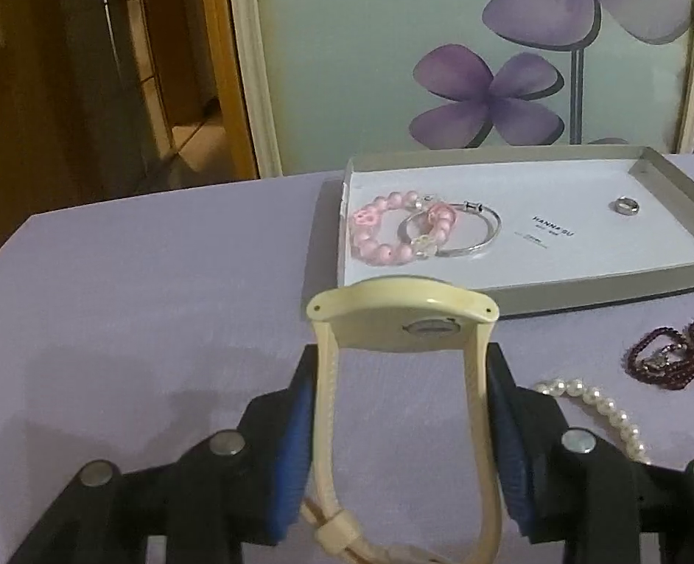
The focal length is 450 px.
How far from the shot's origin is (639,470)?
0.214 ft

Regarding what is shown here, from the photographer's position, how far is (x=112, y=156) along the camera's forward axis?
189.7 cm

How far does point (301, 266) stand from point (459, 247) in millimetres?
110

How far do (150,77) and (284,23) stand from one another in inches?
87.03

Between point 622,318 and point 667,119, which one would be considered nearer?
point 622,318

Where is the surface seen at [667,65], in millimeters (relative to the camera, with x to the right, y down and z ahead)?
(593, -401, 617)

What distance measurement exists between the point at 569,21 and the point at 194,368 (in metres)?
0.744

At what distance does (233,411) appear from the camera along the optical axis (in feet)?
0.730

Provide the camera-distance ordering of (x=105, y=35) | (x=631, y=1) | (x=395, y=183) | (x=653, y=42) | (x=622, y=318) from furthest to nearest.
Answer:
(x=105, y=35)
(x=653, y=42)
(x=631, y=1)
(x=395, y=183)
(x=622, y=318)

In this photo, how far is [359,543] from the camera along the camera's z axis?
3.57 inches

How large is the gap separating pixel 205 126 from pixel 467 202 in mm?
3211

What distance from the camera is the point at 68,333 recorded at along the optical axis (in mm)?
283

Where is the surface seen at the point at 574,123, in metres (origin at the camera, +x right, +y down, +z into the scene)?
(0.408, -0.285, 0.709)

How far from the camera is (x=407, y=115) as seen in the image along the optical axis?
2.355 feet

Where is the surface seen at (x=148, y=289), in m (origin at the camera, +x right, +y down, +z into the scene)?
(-0.148, 0.007, 0.315)

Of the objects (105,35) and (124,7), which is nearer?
(105,35)

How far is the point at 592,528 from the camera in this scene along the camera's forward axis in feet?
0.170

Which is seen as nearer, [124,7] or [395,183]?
[395,183]

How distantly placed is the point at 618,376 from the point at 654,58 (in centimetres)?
74.4

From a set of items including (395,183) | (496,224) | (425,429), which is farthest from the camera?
(395,183)

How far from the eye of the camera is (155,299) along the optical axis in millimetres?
304

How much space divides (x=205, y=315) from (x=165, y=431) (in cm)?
8.9

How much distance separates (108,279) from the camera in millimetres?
331
